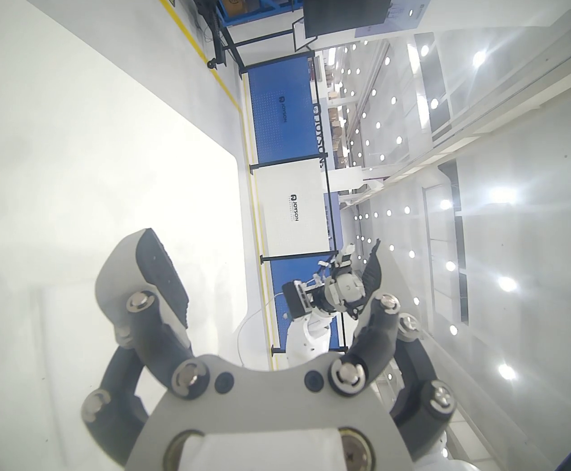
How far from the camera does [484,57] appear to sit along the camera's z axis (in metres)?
3.488

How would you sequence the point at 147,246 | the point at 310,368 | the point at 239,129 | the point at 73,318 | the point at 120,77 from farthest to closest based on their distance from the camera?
the point at 239,129 → the point at 120,77 → the point at 73,318 → the point at 147,246 → the point at 310,368

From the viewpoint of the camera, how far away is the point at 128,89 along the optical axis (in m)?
0.320

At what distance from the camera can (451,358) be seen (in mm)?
5310

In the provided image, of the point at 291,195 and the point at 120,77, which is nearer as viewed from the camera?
the point at 120,77

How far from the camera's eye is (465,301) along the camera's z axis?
5.013 m

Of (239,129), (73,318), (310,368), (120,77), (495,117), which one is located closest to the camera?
(310,368)

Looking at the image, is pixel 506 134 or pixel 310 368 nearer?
pixel 310 368

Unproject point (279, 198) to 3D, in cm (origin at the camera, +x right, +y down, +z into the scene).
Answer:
(-9.3, -54.4, 317.8)

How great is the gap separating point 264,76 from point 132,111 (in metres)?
3.488

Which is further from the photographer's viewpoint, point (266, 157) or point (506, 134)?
point (506, 134)

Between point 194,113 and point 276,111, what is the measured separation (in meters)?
1.612

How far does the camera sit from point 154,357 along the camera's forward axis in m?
0.066

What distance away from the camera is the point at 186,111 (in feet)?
5.548

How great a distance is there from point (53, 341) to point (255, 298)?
2.947 m

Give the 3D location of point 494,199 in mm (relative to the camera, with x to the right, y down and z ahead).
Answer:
(4254, -730, 4255)

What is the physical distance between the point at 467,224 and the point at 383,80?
15.050 ft

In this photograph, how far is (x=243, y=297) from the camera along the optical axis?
78.6 centimetres

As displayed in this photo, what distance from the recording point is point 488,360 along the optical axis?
4355 mm

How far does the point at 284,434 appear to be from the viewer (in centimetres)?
4.8

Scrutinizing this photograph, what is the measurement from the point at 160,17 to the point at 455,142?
536.0 cm

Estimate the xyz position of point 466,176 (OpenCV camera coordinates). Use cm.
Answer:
(415.4, -135.0, 485.7)

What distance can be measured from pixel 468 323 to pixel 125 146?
22.358ft
